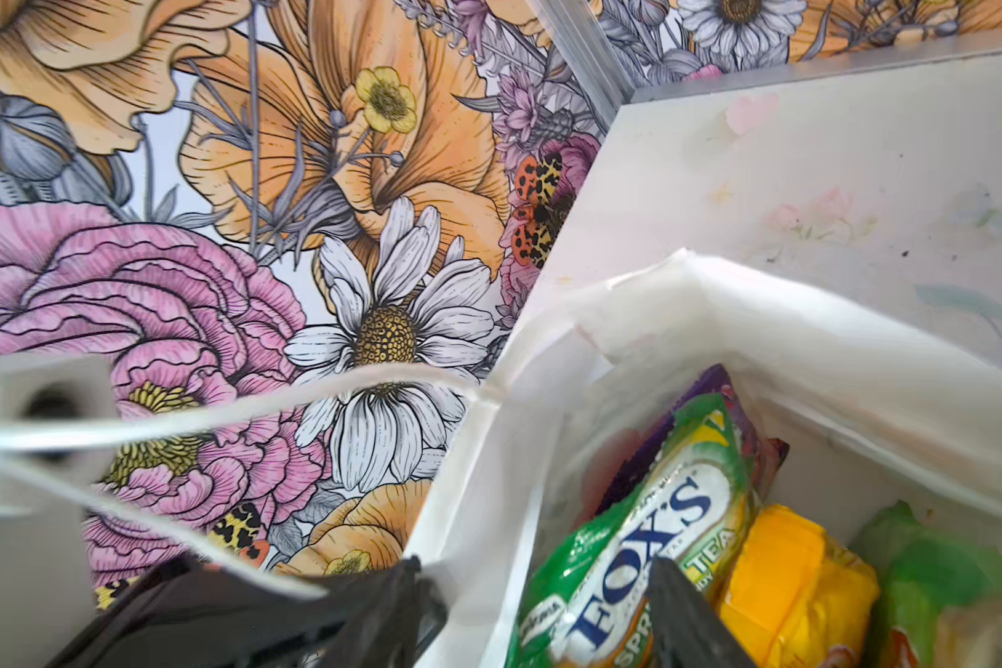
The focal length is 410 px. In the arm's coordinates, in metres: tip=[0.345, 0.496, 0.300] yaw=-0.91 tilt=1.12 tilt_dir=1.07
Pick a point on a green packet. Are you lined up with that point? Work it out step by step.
Green packet: pixel (582, 639)
Going straight down, the gripper lands at: (783, 586)
Offset right in the image ~ -0.028 m
Offset up in the image ~ -0.016 m
Image right, in the arm's axes = (cos(yaw), sin(yaw)) = (cos(-0.91), sin(-0.91)) = (0.614, -0.790)
Image up, in the arm's axes = (-sin(yaw), cos(yaw)) = (0.790, 0.614)
Move = offset right * image right + offset up * image up = -0.028 * (0.614, -0.790) + (-0.016) * (0.790, 0.614) = (-0.030, 0.012) m
Target = tip + move = (0.345, 0.496) + (-0.030, 0.012) = (0.315, 0.508) m
Distance to move = sqrt((-0.030)**2 + 0.012**2) = 0.032 m
Lined up (within 0.02 m)? 0.032 >= 0.02, so no
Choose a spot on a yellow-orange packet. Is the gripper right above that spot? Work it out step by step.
Yellow-orange packet: pixel (804, 591)
Going straight down, the gripper lands at: (783, 586)
Offset right in the image ~ 0.039 m
Offset up in the image ~ -0.002 m
Image right, in the arm's axes = (cos(yaw), sin(yaw)) = (cos(-0.91), sin(-0.91)) = (0.614, -0.790)
Image up, in the arm's axes = (-sin(yaw), cos(yaw)) = (0.790, 0.614)
Move = offset right * image right + offset up * image up = 0.039 * (0.614, -0.790) + (-0.002) * (0.790, 0.614) = (0.022, -0.032) m
Target = tip + move = (0.345, 0.496) + (0.022, -0.032) = (0.367, 0.464) m
Distance to move = sqrt(0.022**2 + (-0.032)**2) = 0.039 m
Lined up (within 0.02 m)? 0.039 >= 0.02, so no
